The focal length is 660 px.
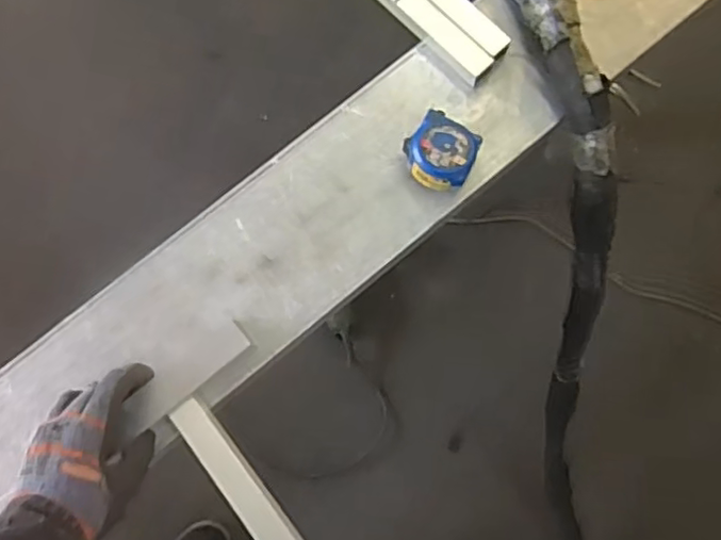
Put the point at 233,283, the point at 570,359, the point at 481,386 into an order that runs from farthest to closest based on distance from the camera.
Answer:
1. the point at 481,386
2. the point at 570,359
3. the point at 233,283

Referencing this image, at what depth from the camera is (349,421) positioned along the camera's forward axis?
1.240 metres

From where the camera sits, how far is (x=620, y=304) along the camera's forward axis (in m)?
1.310

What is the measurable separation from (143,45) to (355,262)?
850mm

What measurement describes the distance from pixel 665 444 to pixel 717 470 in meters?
0.095

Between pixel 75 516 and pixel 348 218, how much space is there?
0.323 m

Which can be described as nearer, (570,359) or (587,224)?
(587,224)

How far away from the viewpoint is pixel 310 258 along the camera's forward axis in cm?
61.5

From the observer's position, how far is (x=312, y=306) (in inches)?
24.06

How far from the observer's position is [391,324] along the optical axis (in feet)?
3.987

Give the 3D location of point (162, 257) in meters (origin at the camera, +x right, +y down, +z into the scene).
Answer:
(-0.186, -0.015, 0.618)

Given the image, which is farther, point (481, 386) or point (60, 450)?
point (481, 386)

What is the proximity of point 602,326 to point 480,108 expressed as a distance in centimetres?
82.0

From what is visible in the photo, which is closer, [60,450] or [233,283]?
[60,450]

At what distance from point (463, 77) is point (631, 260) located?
78.7cm

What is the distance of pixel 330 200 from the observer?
622 mm

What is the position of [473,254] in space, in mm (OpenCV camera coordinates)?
(201, -35, 1192)

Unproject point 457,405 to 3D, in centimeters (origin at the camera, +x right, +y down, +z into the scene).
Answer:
(16.9, 23.0, 119.7)

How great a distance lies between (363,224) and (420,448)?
2.296ft

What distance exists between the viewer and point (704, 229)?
1.204 meters

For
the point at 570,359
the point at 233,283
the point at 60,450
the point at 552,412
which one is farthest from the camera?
the point at 552,412

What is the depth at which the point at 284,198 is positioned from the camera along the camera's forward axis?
62.4cm

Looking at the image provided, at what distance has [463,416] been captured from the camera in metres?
1.193
